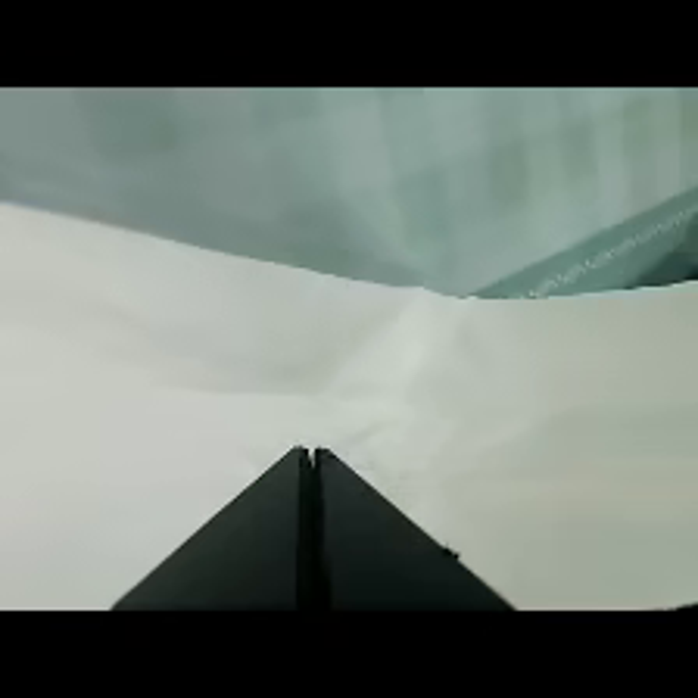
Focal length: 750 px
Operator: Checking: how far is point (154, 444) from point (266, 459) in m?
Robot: 0.062
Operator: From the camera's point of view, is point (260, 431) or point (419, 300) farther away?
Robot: point (419, 300)
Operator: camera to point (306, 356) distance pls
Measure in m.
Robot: 0.380
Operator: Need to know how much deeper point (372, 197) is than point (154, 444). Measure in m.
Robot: 0.059
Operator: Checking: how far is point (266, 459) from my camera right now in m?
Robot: 0.372
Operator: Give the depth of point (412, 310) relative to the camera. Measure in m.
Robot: 0.422
